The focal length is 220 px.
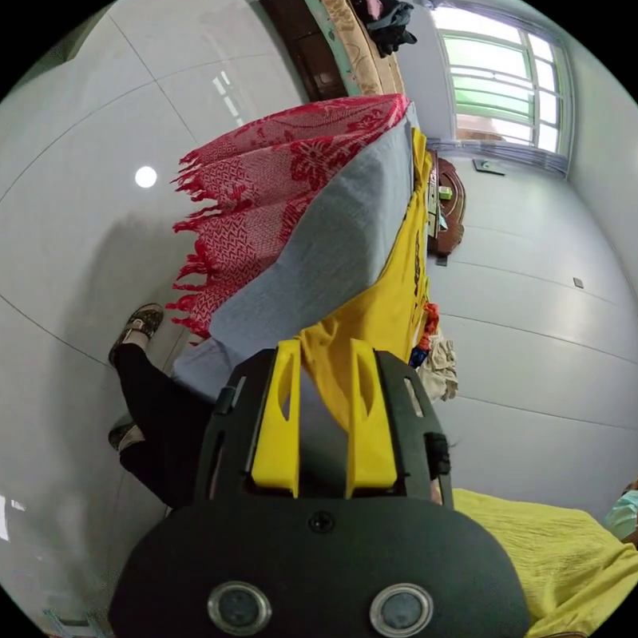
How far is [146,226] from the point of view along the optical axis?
803 mm

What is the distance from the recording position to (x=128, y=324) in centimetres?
78.1

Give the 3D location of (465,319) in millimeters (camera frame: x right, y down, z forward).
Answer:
(1311, -25, 1765)

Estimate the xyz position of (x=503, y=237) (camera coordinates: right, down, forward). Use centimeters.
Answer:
(199.4, -96.1, 189.5)

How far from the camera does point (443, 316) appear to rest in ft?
5.92

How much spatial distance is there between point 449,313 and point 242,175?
2.02m

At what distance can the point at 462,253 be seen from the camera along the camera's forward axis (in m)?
2.09

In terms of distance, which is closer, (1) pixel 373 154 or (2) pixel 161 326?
(1) pixel 373 154

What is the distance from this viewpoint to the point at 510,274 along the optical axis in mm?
1714

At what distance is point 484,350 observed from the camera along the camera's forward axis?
1.56 meters

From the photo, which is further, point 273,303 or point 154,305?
point 154,305

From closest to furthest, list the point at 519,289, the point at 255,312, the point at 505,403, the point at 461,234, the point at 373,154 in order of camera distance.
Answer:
the point at 373,154
the point at 255,312
the point at 505,403
the point at 519,289
the point at 461,234

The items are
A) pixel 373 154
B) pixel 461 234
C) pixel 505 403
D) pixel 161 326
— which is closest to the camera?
pixel 373 154

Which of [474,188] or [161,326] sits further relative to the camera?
[474,188]

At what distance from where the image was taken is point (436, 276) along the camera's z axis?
211.8 centimetres

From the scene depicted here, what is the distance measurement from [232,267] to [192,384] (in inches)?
12.56

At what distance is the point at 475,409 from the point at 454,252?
1625 mm

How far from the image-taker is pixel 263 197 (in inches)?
14.66

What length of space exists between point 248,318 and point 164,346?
2.901 ft

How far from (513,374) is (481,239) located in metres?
1.51

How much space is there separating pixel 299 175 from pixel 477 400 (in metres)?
1.87

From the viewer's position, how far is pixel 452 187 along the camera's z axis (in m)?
2.44

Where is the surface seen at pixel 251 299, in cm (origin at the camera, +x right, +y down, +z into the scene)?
(-9.9, -3.0, 32.6)
